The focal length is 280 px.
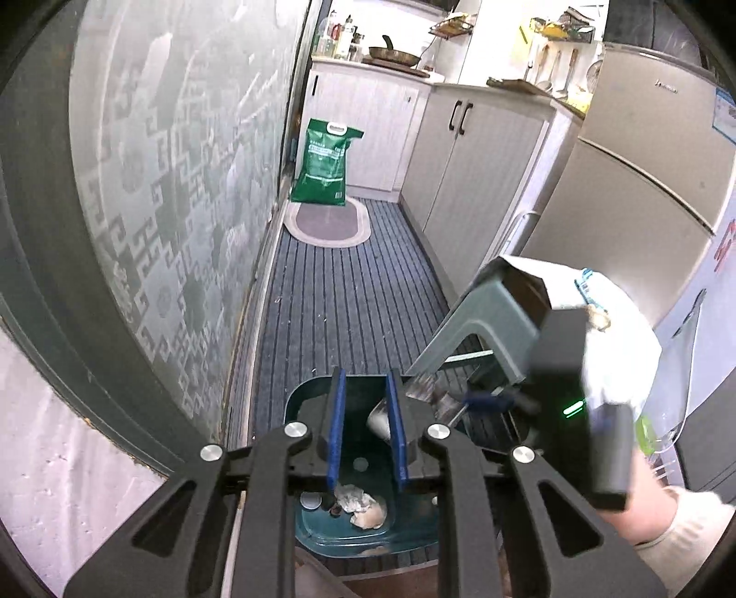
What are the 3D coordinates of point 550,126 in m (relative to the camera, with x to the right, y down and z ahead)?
(0.447, -0.429, 0.467)

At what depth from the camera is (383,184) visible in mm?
1458

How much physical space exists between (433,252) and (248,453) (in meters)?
1.094

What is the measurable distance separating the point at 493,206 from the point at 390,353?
0.509 metres

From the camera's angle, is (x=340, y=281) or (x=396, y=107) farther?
(x=396, y=107)

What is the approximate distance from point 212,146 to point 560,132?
0.736 metres

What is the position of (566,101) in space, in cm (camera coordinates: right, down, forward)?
(59.7, -60.4, 50.7)

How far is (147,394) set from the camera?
0.153 metres

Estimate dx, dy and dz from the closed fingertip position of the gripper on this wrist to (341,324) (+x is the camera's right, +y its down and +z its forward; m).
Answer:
(-0.068, 0.022, 0.673)

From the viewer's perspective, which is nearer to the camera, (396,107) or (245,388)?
(245,388)

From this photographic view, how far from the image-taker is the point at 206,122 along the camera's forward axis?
0.703 ft

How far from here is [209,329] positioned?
344mm

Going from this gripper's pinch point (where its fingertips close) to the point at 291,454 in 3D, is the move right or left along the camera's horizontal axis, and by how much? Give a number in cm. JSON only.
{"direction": "left", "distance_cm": 2.1}

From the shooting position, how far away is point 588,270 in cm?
33.2

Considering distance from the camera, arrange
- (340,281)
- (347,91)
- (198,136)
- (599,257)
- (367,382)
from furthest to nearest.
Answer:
1. (347,91)
2. (340,281)
3. (599,257)
4. (367,382)
5. (198,136)

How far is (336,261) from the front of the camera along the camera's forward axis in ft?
3.332

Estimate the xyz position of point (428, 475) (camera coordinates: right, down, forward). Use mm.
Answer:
(16, 45, 63)

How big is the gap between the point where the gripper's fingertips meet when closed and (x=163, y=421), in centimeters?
18.1

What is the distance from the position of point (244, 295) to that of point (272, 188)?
427mm

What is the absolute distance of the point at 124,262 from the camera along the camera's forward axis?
134 millimetres

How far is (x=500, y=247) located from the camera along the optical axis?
713 mm

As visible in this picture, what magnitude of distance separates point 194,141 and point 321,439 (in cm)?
27.9

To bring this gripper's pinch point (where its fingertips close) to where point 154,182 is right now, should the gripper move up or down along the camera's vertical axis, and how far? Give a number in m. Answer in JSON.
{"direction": "up", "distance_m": 0.126}

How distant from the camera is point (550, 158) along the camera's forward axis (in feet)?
1.730

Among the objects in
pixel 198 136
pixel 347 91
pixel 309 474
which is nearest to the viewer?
pixel 309 474

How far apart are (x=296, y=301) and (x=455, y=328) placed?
1.815 ft

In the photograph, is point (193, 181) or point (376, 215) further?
point (376, 215)
